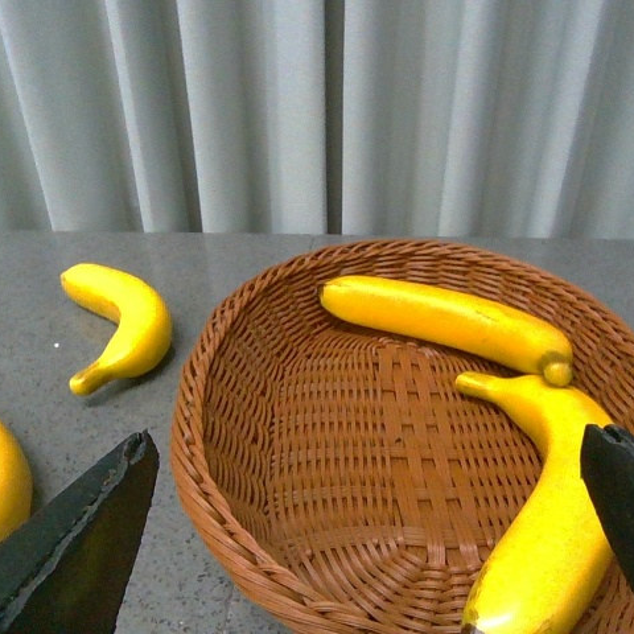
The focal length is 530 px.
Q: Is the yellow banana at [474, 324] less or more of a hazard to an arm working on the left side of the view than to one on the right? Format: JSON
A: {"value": "less"}
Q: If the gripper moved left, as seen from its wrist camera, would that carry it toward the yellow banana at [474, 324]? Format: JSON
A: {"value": "no"}
